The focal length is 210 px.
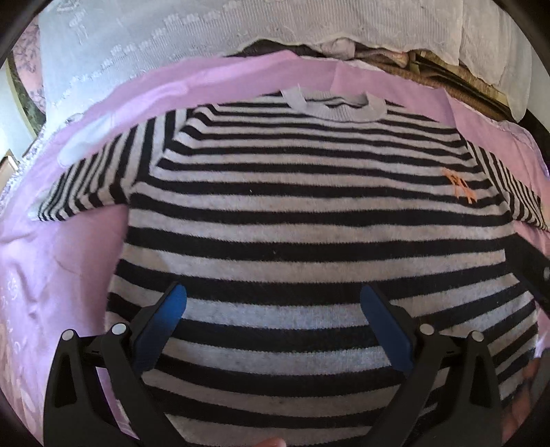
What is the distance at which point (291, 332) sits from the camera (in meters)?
0.111

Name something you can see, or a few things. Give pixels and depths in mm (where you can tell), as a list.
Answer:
- striped sweater (309, 220): 152 mm
- collar (337, 103): 260 mm
- pink bedsheet (62, 261)

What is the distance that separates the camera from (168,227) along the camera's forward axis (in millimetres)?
147

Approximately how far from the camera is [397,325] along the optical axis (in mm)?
69

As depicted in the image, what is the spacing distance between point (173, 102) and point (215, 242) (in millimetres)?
286

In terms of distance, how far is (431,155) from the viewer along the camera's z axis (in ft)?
0.657

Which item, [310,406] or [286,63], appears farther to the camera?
[286,63]

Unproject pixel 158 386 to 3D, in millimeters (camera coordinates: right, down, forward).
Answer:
(-65, 91, 82)

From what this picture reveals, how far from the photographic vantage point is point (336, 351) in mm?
102

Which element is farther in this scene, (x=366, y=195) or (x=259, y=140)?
(x=259, y=140)

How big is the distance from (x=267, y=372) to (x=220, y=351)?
2.9 centimetres

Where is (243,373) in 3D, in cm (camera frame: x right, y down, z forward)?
(-1.7, 8.3, 9.8)

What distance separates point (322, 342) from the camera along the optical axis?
106mm

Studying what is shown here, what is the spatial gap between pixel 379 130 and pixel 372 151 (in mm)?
57

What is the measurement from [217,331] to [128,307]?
0.067 meters

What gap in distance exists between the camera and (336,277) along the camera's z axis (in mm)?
127

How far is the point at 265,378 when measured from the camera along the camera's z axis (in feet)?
0.315
